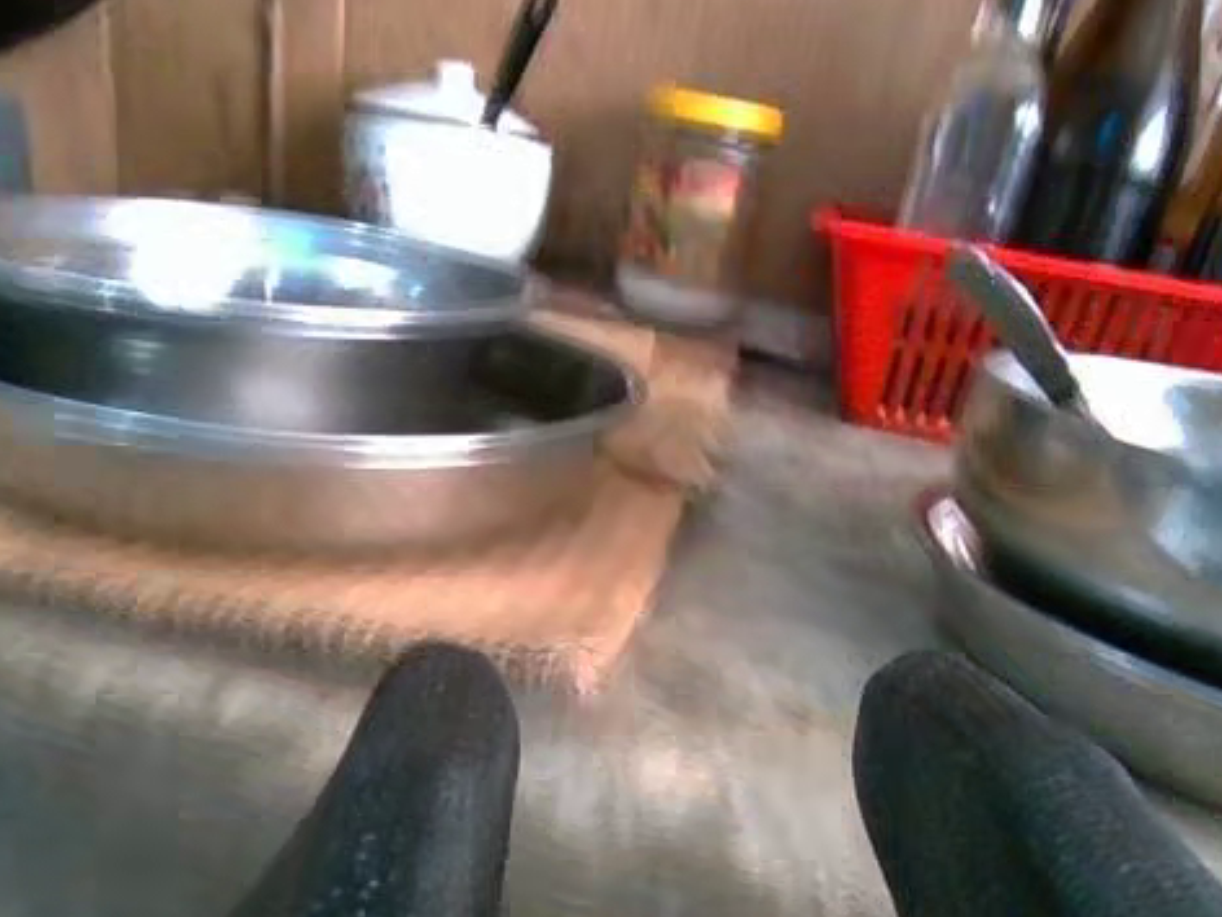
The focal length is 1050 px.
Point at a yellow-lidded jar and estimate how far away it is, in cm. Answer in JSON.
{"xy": [682, 255], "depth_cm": 57.0}
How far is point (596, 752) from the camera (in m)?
0.19
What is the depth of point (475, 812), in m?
0.07
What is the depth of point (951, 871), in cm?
8.0
